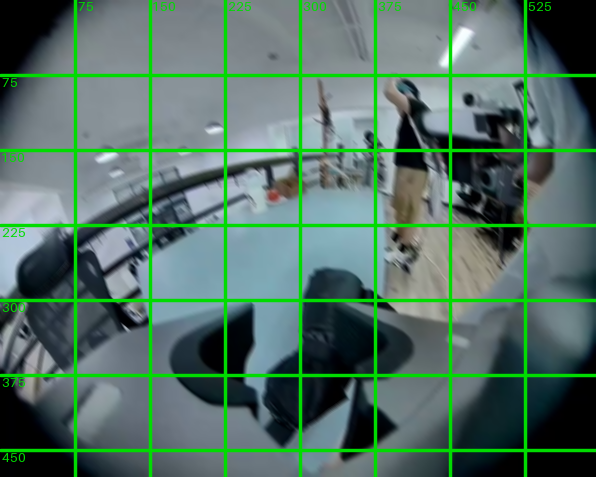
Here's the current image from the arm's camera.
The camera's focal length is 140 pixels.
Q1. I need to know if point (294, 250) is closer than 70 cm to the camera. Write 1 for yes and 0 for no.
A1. 1

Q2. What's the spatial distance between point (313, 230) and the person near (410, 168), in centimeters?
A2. approx. 117.8 cm

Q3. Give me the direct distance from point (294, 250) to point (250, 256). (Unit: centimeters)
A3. approx. 14.1 cm

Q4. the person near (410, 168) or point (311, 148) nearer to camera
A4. the person near (410, 168)

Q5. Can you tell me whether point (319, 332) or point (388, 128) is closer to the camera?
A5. point (319, 332)

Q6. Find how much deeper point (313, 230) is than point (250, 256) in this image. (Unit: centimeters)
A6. approx. 10.1 cm

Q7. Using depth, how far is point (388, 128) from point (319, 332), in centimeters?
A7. approx. 546.7 cm

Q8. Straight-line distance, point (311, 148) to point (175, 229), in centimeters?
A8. approx. 522.4 cm

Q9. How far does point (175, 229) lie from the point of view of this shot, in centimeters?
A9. approx. 63.5 cm

